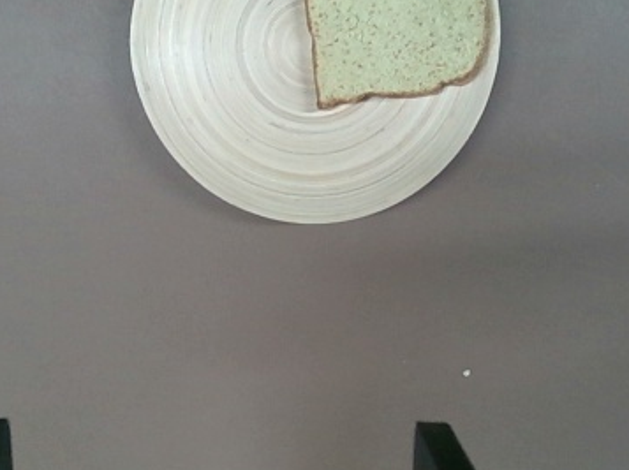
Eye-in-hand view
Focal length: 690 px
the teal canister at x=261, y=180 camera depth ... not in frame
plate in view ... yes
